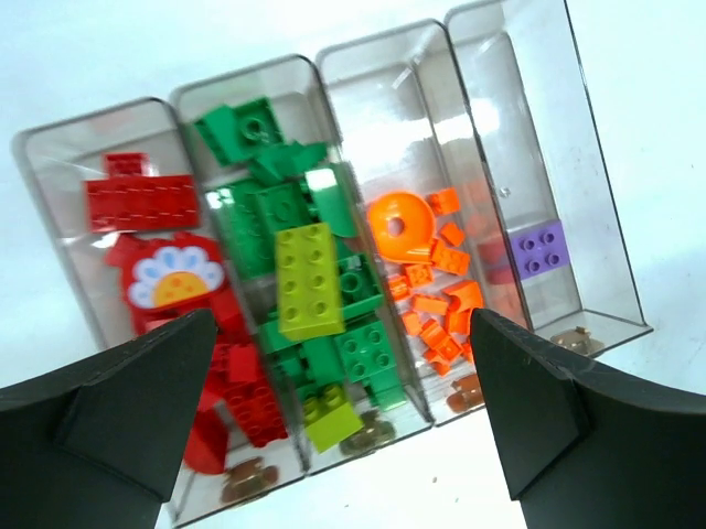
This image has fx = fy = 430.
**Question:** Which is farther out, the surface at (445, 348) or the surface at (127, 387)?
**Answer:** surface at (445, 348)

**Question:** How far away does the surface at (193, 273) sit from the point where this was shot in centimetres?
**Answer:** 25.7

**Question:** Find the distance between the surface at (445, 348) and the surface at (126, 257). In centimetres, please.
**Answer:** 22.4

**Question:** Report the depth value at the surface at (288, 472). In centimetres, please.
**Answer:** 26.1

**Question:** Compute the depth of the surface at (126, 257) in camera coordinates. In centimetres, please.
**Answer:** 26.5

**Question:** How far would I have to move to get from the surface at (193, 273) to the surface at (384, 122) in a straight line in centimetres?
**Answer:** 16.3

